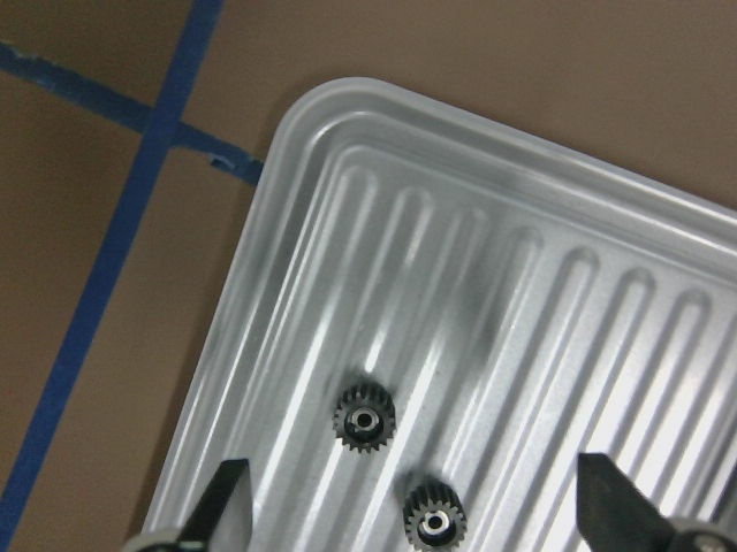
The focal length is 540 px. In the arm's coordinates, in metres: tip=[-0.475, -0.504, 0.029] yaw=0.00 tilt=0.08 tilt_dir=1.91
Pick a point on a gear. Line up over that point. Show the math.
Gear: at (364, 422)
Spot straight below the gripper: (407, 437)
Error right in the picture ≈ -0.014 m
Error up in the picture ≈ 0.007 m
Picture right, in the arm's axes = (cos(yaw), sin(yaw)) = (cos(0.00), sin(0.00)) = (1.000, 0.000)
Picture up, in the arm's axes = (-sin(yaw), cos(yaw)) = (0.000, 1.000)
Move = error right * picture right + error up * picture up = -0.014 * (1.000, 0.000) + 0.007 * (0.000, 1.000) = (-0.014, 0.007) m
New position = tip + move = (-0.475, -0.504) + (-0.014, 0.007) = (-0.489, -0.497) m
Distance to move = sqrt((-0.014)^2 + 0.007^2) = 0.016 m
Lined up before the move (within 0.02 m)? 0.016 < 0.02, so yes
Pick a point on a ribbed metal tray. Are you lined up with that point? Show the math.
Ribbed metal tray: at (536, 296)
Spot straight below the gripper: (407, 437)
Error right in the picture ≈ 0.045 m
Error up in the picture ≈ 0.049 m
Picture right, in the arm's axes = (cos(yaw), sin(yaw)) = (cos(0.00), sin(0.00)) = (1.000, 0.000)
Picture up, in the arm's axes = (-sin(yaw), cos(yaw)) = (0.000, 1.000)
Move = error right * picture right + error up * picture up = 0.045 * (1.000, 0.000) + 0.049 * (0.000, 1.000) = (0.045, 0.049) m
New position = tip + move = (-0.475, -0.504) + (0.045, 0.049) = (-0.430, -0.455) m
Distance to move = sqrt(0.045^2 + 0.049^2) = 0.067 m
Lined up (within 0.02 m)? 0.067 >= 0.02, so no
